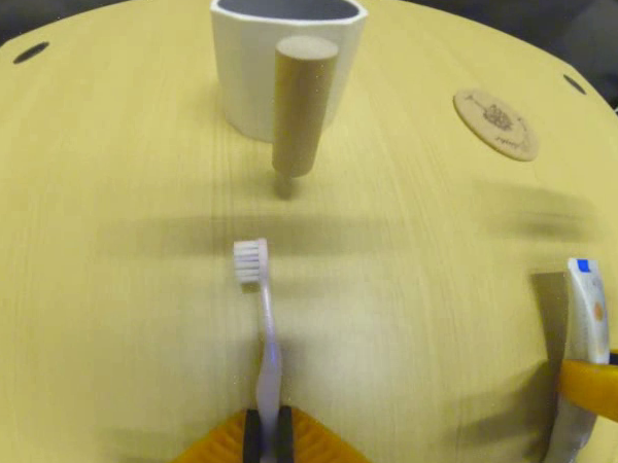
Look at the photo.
(1) Which of the spot at <323, 312> and the spot at <464, 178> is at the greater distance from the camera? Tell me briefly.
Solution: The spot at <464, 178>, I'd say.
(2) I need to know which is nearer the camera, the spot at <425, 335> or the spot at <138, 152>. Tell me briefly.
Solution: Closer: the spot at <425, 335>
(3) Please tell me whether the spot at <164, 48> or the spot at <9, 197> is farther from the camera. Tell me briefly.
Solution: The spot at <164, 48> is the more distant one.
